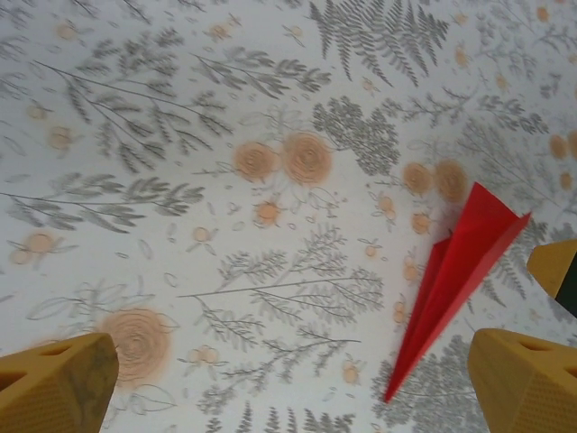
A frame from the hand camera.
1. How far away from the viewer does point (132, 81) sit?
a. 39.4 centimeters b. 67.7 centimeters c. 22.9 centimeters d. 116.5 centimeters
c. 22.9 centimeters
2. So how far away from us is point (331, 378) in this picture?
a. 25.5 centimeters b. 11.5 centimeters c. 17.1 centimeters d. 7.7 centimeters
a. 25.5 centimeters
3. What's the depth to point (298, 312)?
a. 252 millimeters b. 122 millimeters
a. 252 millimeters
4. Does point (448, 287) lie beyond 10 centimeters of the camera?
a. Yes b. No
a. Yes
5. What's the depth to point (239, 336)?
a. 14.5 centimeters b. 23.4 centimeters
b. 23.4 centimeters
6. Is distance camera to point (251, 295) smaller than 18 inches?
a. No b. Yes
b. Yes
